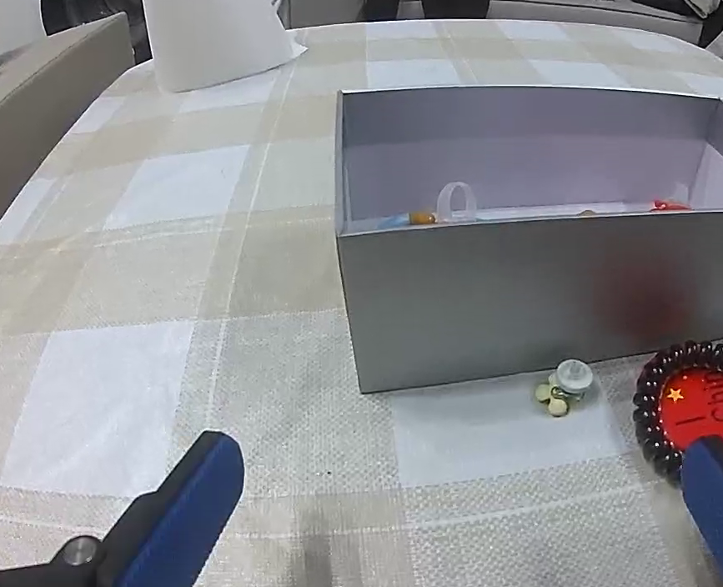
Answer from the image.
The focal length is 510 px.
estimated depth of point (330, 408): 16.2cm
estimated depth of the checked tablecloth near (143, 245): 23.6cm
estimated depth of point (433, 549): 12.5cm
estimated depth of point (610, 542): 11.8cm
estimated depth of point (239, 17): 37.7cm
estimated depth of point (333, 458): 14.9cm
